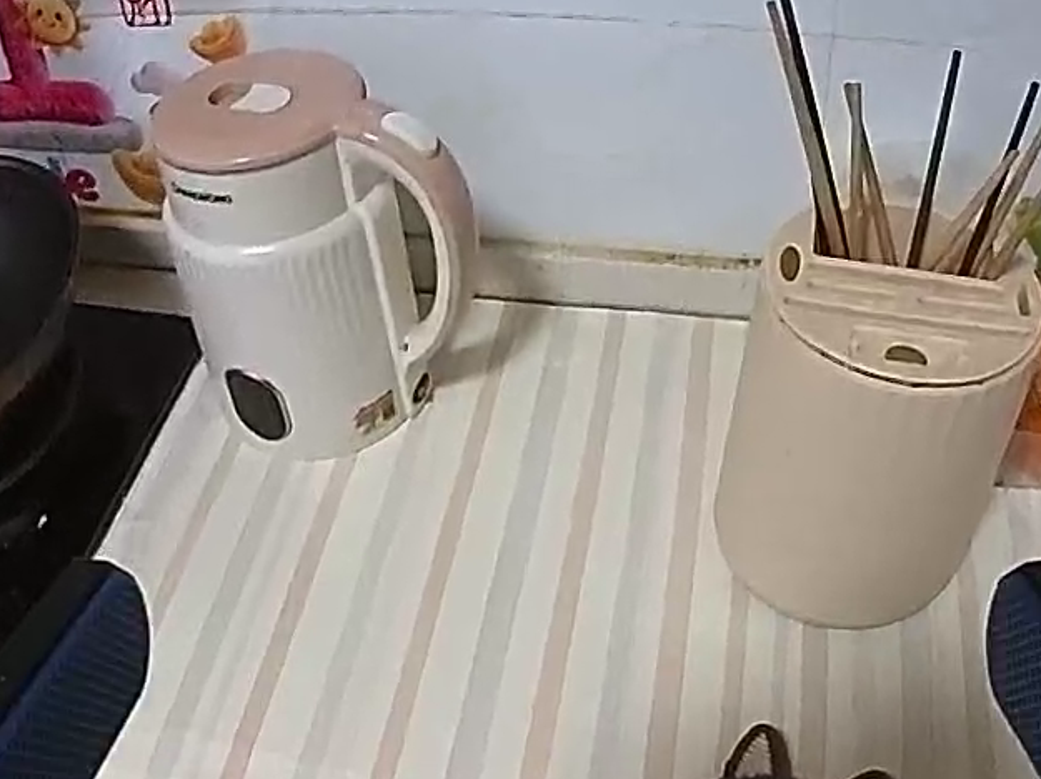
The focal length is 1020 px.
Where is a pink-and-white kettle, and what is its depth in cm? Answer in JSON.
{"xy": [313, 272], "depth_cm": 56.8}
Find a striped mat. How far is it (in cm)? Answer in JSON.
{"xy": [488, 605], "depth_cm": 56.8}
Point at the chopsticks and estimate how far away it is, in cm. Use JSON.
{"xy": [928, 193], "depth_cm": 51.2}
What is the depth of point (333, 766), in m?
0.490
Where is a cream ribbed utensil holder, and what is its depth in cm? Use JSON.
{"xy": [863, 438], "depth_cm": 44.7}
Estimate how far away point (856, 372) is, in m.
0.431
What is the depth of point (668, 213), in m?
0.713
